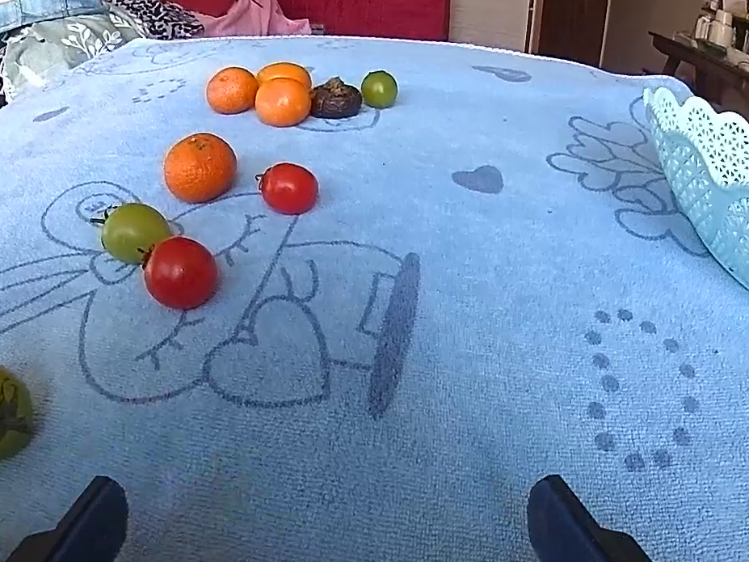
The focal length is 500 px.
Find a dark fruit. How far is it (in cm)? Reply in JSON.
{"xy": [336, 100], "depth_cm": 32.4}
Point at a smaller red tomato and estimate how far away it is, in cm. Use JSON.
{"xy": [289, 187], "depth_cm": 23.1}
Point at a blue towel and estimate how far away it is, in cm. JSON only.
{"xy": [449, 460], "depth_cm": 14.4}
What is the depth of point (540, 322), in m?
0.18
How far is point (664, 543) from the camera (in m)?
0.11
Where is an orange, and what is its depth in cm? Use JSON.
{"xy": [200, 166], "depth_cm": 23.7}
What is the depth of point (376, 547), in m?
0.12
